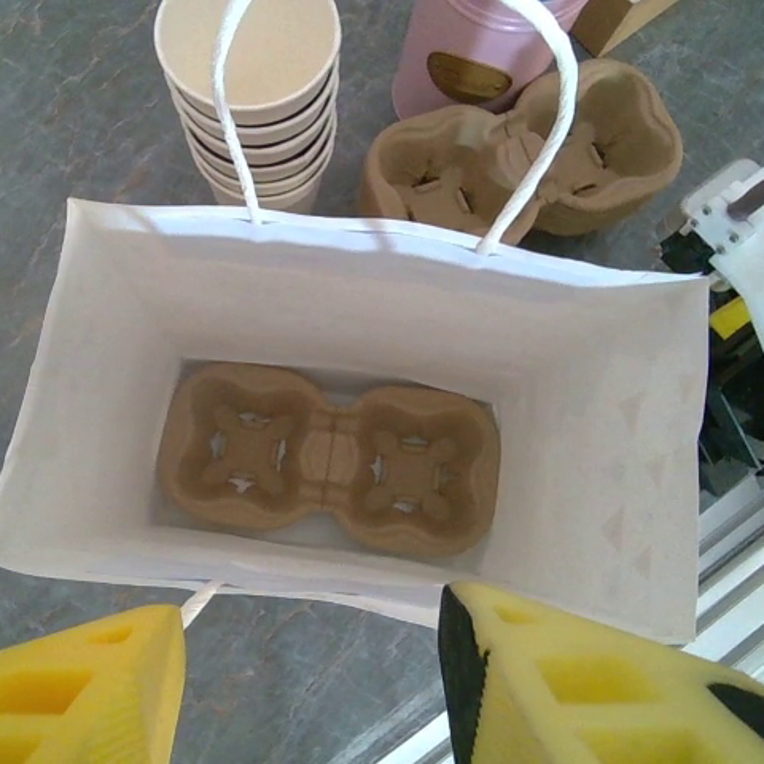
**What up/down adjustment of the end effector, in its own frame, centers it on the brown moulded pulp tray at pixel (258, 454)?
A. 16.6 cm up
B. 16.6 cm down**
B.

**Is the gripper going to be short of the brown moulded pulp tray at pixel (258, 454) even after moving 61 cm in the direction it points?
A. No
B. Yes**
A.

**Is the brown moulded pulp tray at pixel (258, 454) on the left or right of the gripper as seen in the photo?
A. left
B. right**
A.

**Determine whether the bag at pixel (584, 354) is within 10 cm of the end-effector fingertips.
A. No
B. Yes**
A.

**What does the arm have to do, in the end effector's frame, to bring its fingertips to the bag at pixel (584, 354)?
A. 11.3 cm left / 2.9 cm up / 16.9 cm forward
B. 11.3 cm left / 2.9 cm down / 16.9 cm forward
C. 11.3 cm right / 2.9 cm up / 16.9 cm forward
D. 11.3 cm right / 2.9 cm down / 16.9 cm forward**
D.

